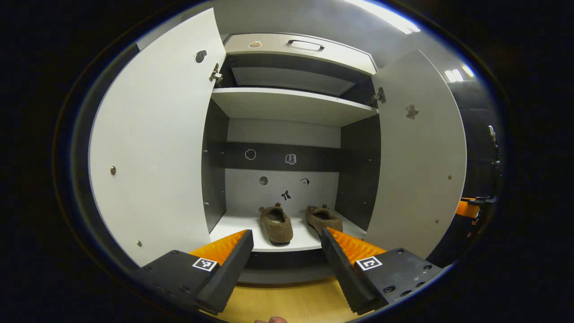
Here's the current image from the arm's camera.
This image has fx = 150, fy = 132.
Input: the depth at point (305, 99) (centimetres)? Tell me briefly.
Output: Close to 34.6 cm.
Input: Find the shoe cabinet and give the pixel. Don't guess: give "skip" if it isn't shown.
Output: (287, 105)
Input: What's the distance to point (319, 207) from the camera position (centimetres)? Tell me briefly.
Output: That's 61.1 cm.
